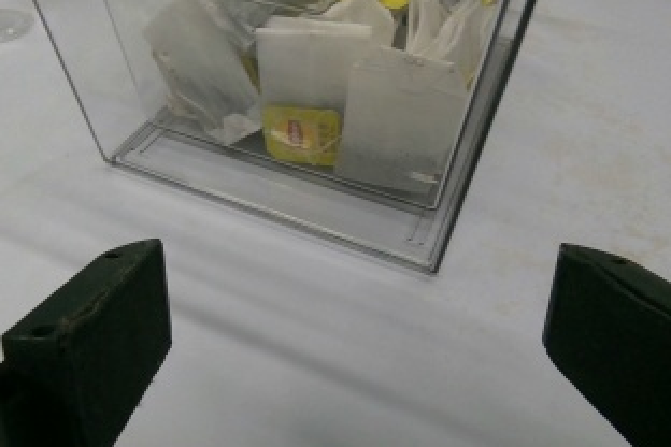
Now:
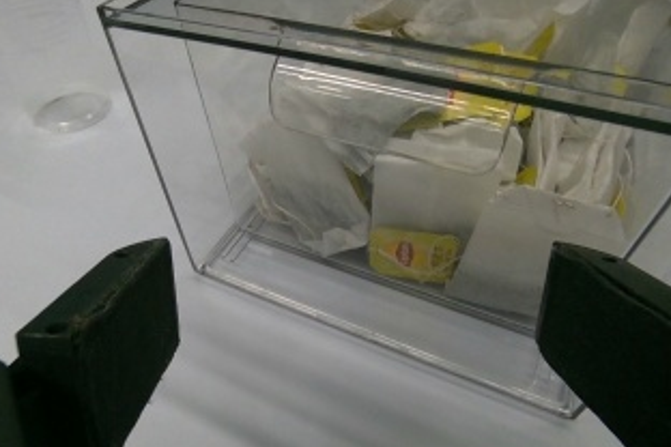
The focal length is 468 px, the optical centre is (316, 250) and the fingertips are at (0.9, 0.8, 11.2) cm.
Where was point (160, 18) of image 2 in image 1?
out of view
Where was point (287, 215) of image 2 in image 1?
[191, 106]
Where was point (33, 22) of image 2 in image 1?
out of view
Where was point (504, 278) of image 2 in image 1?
[377, 147]
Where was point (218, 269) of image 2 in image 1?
[128, 160]
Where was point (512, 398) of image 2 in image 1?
[388, 260]
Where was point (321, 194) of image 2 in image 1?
[218, 79]
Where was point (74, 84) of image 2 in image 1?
out of view
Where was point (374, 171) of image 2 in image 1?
[257, 45]
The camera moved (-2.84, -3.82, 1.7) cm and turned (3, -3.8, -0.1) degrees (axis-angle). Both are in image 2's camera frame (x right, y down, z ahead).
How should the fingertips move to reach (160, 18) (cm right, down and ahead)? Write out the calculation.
Same point in image 1: out of view, so can't triangulate
Depth ~ 11.8 cm
Right of the camera = (x - centre x) * depth / focal length = (160 - 316) * 11.8 / 468 = -3.9 cm
Down from the camera = (y - centre y) * depth / focal length = (18 - 250) * 11.8 / 468 = -5.8 cm
Offset = (right, down, depth) - fingertips = (-3.9, -5.8, 11.8) - (0.9, 0.8, 11.2) = (-4.8, -6.6, 0.6) cm
Between the fingers? no
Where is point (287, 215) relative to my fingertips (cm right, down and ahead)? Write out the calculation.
Same point in image 1: (191, 106)
Lens distortion: small
With the camera's turn undone = (191, 106) rotated by (-3, 3.8, 0.1) degrees = (225, 134)
Shift in y = 134 - 215 = -81 px
Pixels from centre = 134 - 250 = -116 px
Depth = (focal length * move down - pixels from centre * move ahead) / shift = (468 * (-3.82) - (-116) * 1.7) / (-81) = (-1787.76 - (-197.2)) / (-81) = -1590.56 / (-81) = 19.6 cm
Right of the camera = (x - centre x) * depth / focal length = (287 - 316) * 19.6 / 468 = -1.2 cm
Down from the camera = (y - centre y) * depth / focal length = (215 - 250) * 19.6 / 468 = -1.5 cm
Offset = (right, down, depth) - fingertips = (-1.2, -1.5, 19.6) - (0.9, 0.8, 11.2) = (-2.1, -2.3, 8.4) cm
Between the fingers? no
